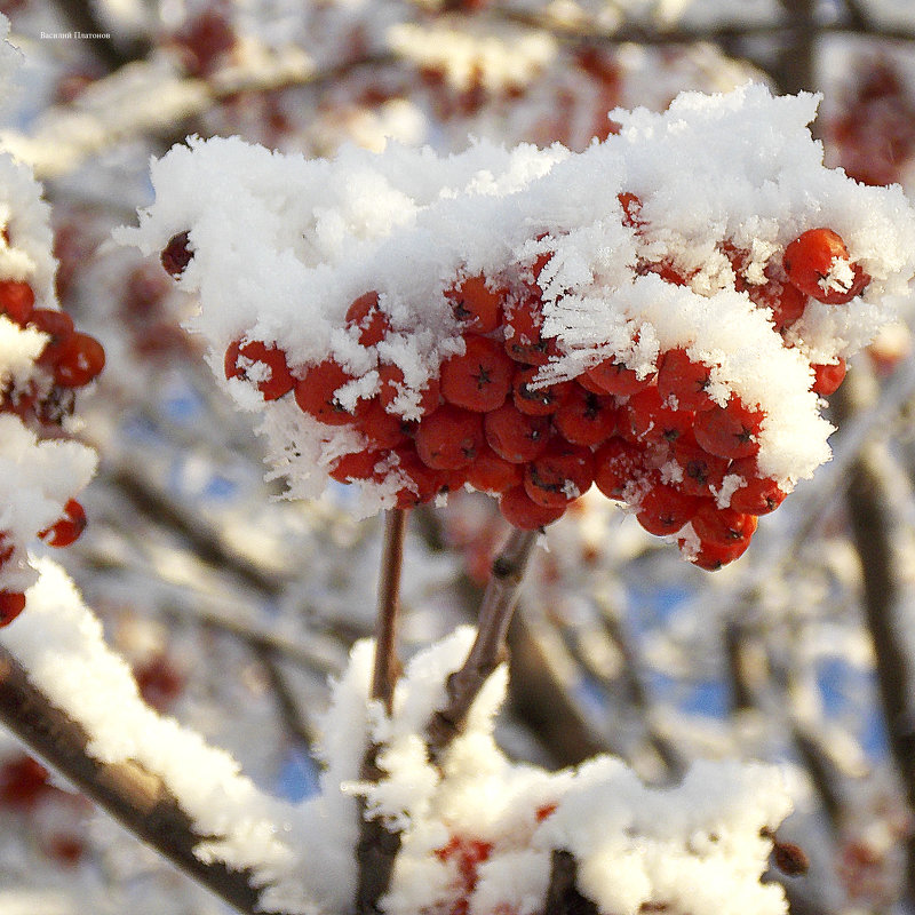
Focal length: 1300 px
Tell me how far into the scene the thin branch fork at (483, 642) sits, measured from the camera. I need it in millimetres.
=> 192 mm
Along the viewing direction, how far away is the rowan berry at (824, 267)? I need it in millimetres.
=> 156 mm
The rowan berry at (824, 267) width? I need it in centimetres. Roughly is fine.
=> 1 cm
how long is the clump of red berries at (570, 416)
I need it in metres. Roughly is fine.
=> 0.08 m
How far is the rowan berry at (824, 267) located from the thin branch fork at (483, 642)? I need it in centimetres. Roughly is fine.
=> 7 cm
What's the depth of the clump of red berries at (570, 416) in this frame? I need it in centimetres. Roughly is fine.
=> 17 cm
